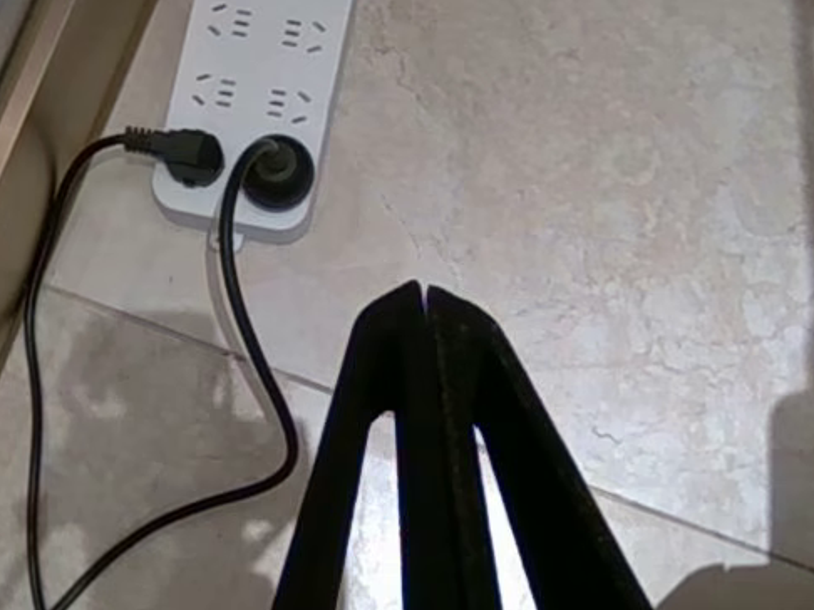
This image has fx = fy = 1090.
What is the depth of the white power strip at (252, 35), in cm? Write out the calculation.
Physical size ≈ 8.7 cm
Edges: (189, 21), (341, 56)
Size in pixels = sqrt((341 - 189)^2 + (56 - 21)^2) = 156 px
Distance from the camera = focal length * physical size / size in pixels = 1090 * 8.7 / 156 = 60.8 cm
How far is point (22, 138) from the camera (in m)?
0.524
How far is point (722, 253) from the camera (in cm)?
62.6
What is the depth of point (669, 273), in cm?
62.4
